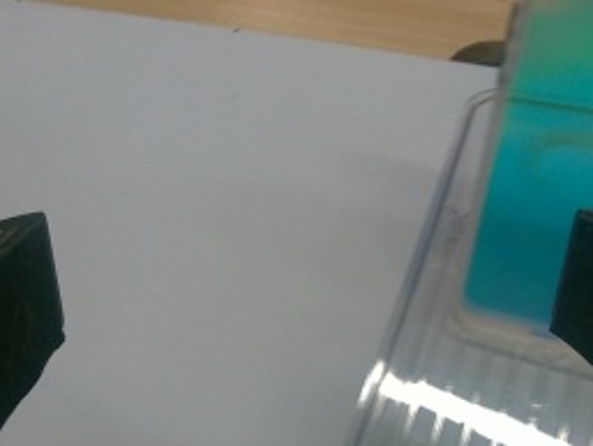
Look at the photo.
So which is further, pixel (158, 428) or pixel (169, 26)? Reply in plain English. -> Farther: pixel (169, 26)
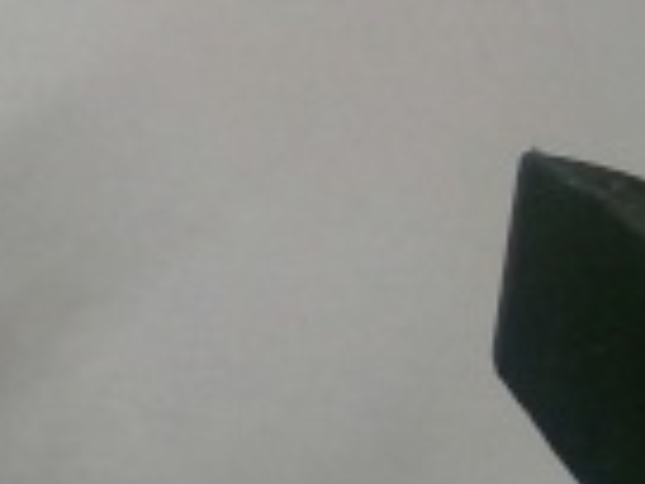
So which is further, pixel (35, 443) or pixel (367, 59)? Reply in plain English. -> Farther: pixel (367, 59)
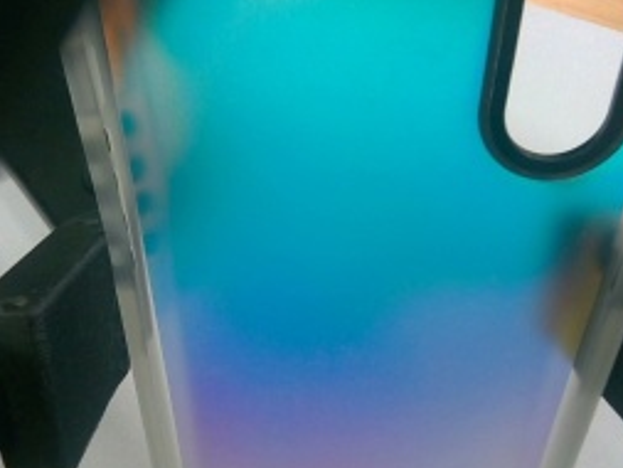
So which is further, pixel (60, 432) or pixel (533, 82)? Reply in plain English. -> Farther: pixel (533, 82)
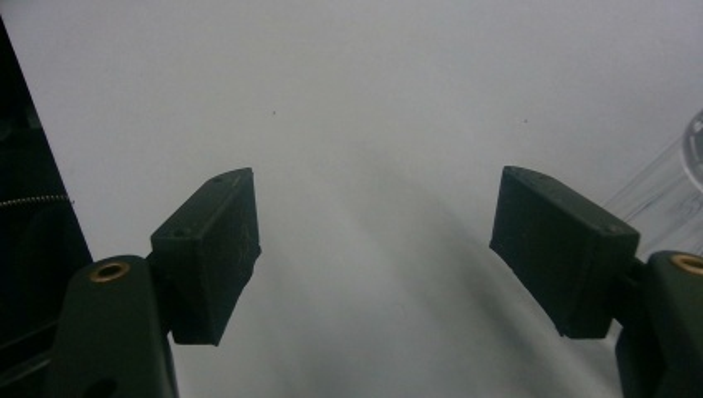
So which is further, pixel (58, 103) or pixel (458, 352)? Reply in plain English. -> Farther: pixel (58, 103)
